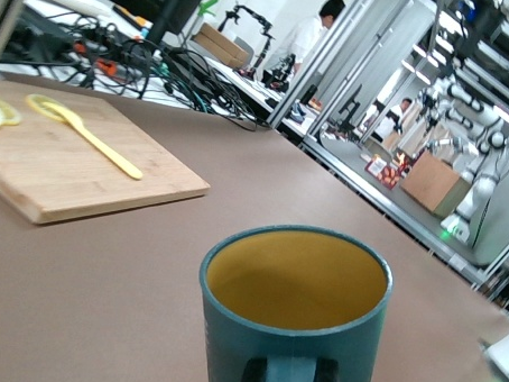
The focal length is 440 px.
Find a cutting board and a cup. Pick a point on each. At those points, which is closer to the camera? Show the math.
Cutting board: at (47, 171), depth ≈ 43.3 cm
Cup: at (296, 294), depth ≈ 21.0 cm
Compare the depths: 21.0 < 43.3
Closer to the camera: cup
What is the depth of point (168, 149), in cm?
75.2
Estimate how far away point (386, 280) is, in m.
0.178
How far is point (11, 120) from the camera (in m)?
0.462
